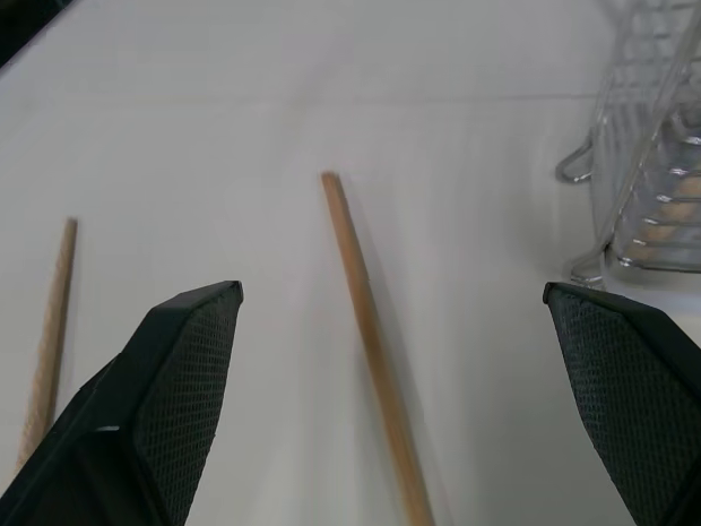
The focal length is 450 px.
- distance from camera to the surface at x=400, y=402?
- approx. 6.5 inches
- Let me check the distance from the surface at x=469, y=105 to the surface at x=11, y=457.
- approx. 10.9 inches
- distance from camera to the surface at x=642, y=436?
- approx. 2.7 inches
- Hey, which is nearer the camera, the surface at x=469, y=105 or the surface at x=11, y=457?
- the surface at x=11, y=457
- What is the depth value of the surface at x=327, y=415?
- approx. 6.5 inches
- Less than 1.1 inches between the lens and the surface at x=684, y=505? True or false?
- false
